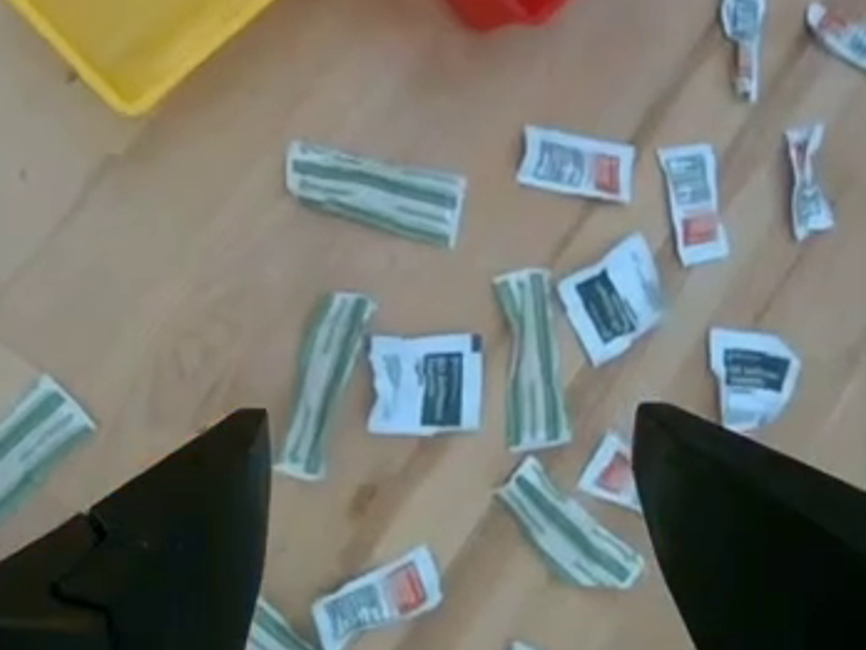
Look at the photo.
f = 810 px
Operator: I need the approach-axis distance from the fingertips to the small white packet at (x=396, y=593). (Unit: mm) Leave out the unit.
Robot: 205
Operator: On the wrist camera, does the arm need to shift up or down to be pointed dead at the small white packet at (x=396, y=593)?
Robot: down
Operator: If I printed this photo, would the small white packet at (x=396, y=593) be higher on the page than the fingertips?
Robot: no
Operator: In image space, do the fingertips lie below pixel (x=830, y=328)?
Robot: yes
